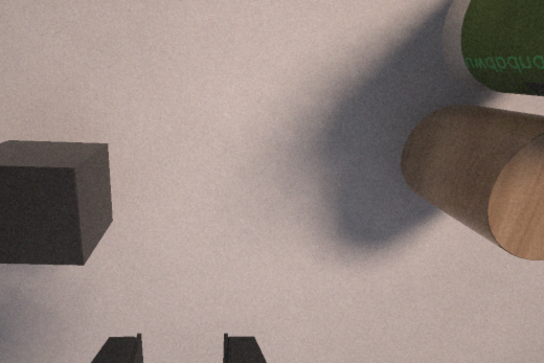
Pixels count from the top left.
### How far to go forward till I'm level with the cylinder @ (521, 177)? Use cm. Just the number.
6.6

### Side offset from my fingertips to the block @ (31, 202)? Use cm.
7.3 left

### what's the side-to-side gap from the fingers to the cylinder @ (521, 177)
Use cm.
12.8 right

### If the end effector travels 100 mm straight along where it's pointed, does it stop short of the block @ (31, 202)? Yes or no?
no

